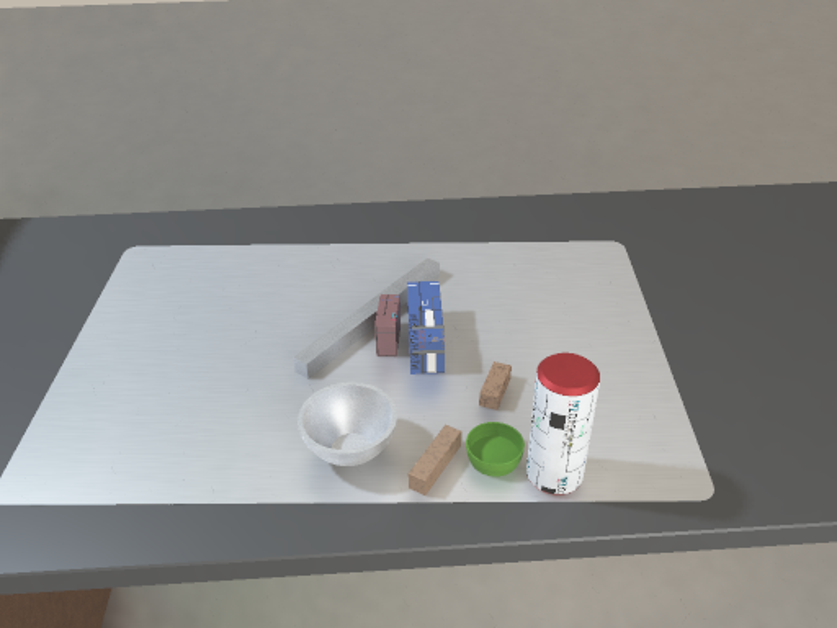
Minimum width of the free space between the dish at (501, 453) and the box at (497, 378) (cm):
4 cm
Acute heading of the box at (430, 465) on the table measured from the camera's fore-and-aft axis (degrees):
31 degrees
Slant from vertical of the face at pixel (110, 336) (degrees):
90 degrees
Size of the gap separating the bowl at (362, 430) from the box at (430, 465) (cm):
3 cm
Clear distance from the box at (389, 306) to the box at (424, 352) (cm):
1 cm
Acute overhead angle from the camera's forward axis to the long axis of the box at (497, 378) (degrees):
21 degrees
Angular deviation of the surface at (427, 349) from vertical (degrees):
1 degree
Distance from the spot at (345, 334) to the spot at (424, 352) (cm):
10 cm
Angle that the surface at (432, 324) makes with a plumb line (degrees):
90 degrees
